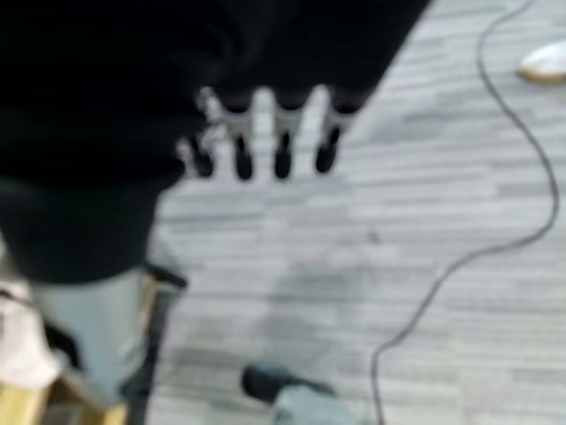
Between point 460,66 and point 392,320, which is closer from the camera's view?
point 392,320

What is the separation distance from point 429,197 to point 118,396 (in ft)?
2.28

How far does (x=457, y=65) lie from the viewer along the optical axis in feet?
2.56

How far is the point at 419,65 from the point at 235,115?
2.995 ft

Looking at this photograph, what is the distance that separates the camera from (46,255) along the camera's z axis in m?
0.08

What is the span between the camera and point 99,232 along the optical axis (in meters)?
0.08

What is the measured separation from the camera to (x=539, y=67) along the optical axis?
0.67 meters

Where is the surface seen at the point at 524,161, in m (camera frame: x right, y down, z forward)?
(0.574, -0.144, 0.625)

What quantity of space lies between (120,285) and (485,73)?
100.2 centimetres

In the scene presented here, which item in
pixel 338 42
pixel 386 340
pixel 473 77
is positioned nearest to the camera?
pixel 338 42

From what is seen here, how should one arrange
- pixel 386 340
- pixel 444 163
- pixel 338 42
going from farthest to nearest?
pixel 444 163 > pixel 386 340 > pixel 338 42

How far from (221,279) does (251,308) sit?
113 mm

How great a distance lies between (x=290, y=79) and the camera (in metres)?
0.10

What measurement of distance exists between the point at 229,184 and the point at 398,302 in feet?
1.77

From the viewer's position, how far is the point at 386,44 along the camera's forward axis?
0.09m

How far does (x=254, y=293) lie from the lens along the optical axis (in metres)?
0.67

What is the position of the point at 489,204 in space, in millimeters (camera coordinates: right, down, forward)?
(480, -47, 610)

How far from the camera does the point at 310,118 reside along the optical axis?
84.9cm

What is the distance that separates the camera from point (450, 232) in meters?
0.61

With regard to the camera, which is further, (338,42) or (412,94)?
(412,94)

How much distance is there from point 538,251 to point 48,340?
2.486 feet

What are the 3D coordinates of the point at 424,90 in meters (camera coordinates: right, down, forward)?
(0.430, -0.374, 0.775)
